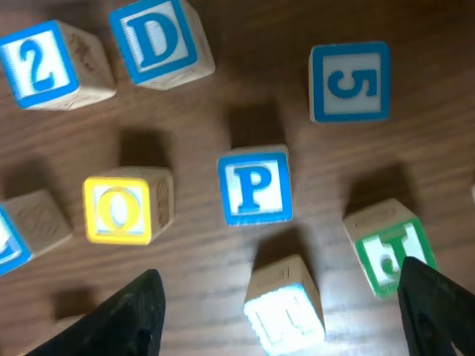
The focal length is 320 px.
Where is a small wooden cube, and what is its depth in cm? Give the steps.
Pixel: (130, 197)
Endpoints: (85, 206), (173, 206)
Apparent size = 173 - 85 = 88 px
Physical size ~ 4.0 cm
Depth = focal length * physical size / apparent size = 320 * 4.0 / 88 = 14.5 cm
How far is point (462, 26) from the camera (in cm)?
14.8
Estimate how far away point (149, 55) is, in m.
0.131
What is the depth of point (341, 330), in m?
0.180
